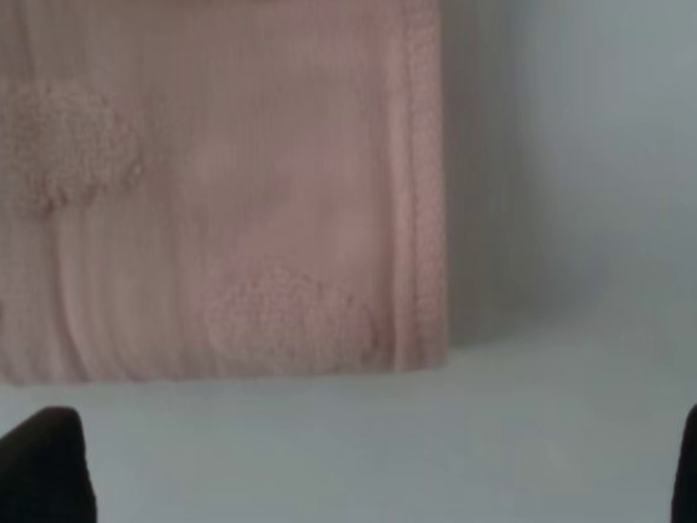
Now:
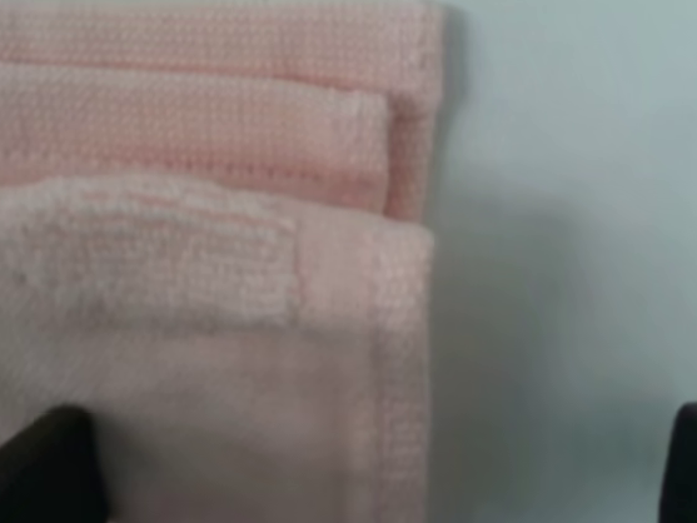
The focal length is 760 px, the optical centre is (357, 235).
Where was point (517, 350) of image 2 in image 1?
[506, 15]
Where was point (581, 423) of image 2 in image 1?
[560, 69]
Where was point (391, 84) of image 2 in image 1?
out of view
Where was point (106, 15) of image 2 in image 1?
out of view
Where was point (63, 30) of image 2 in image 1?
out of view
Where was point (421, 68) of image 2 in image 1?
out of view
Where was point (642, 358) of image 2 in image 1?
[597, 8]
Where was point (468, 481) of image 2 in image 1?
[483, 130]
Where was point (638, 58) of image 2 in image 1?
out of view
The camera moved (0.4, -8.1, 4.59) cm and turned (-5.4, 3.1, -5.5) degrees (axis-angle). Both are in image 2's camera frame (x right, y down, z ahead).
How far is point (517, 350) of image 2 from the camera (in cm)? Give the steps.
Same point in image 1: (506, 15)
Lens distortion: small
With the camera's turn undone = (506, 15) rotated by (5.4, -3.1, 5.5) degrees = (492, -48)
Shift in y = -48 - 350 = -398 px
Pixels from centre = -48 - 235 = -283 px
Depth = (focal length * move down - pixels from centre * move ahead) / shift = (760 * (-8.1) - (-283) * 4.59) / (-398) = (-6156 - (-1298.97)) / (-398) = -4857.03 / (-398) = 12.2 cm
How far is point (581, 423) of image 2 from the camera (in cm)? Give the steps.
Same point in image 1: (560, 69)
Lens distortion: small
With the camera's turn undone = (560, 69) rotated by (5.4, -3.1, 5.5) degrees = (539, 14)
Shift in y = 14 - 423 = -409 px
Pixels from centre = 14 - 235 = -221 px
Depth = (focal length * move down - pixels from centre * move ahead) / shift = (760 * (-8.1) - (-221) * 4.59) / (-409) = (-6156 - (-1014.39)) / (-409) = -5141.61 / (-409) = 12.6 cm
